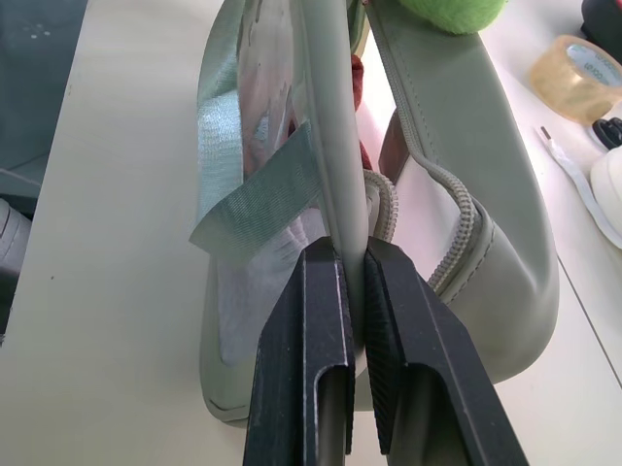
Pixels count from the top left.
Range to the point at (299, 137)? Around 3.9 inches.
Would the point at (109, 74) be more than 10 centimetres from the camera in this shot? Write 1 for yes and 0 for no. 1
